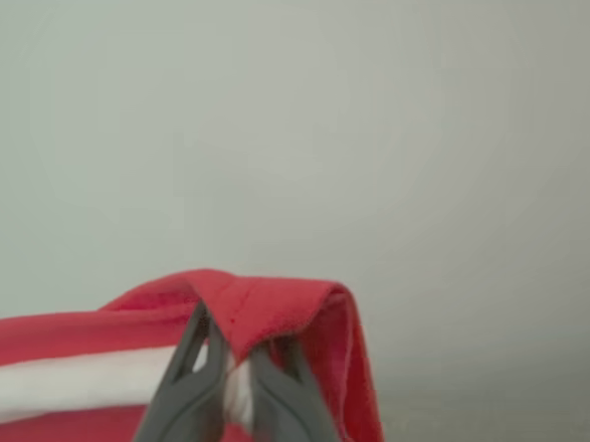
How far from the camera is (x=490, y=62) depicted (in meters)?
0.43

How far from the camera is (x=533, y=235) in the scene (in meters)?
0.47

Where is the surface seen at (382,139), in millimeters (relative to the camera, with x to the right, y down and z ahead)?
(74, -72, 458)

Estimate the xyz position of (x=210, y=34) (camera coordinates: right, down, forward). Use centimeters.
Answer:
(-7.5, -16.0, 43.8)

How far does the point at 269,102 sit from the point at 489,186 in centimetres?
21.0

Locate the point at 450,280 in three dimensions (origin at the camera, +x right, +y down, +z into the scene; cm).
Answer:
(14.7, 5.8, 49.0)

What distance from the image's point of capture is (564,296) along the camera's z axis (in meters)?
0.48

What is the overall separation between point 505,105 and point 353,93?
12.5 cm

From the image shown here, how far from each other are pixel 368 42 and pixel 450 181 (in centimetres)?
14.1

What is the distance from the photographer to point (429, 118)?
45.2 cm

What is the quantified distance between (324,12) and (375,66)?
0.06 meters

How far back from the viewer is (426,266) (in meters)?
0.49

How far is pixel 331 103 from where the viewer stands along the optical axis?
0.45 metres

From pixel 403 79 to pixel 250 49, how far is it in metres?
0.13

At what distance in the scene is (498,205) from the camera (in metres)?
0.47

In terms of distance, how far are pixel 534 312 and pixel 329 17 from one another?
1.077 ft

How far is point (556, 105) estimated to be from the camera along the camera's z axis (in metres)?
0.43

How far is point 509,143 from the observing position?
449 mm
